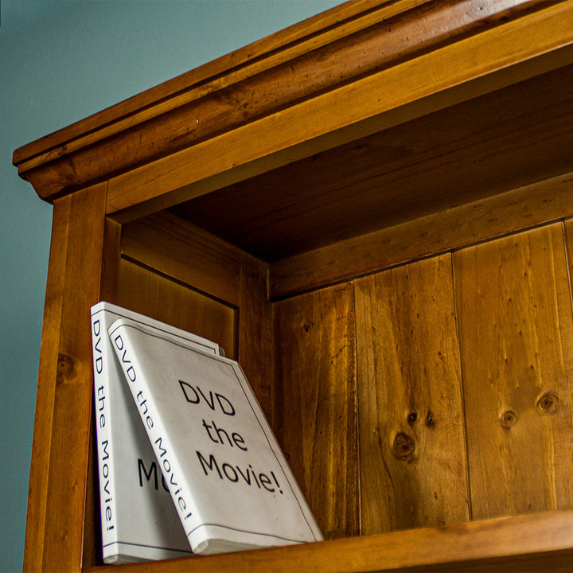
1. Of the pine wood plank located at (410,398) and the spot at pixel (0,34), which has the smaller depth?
pine wood plank located at (410,398)
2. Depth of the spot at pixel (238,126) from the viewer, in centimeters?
100.9
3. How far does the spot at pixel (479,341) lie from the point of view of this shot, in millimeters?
1081
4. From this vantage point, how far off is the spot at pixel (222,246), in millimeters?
1188
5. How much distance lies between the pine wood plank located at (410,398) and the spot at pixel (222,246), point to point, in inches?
9.2
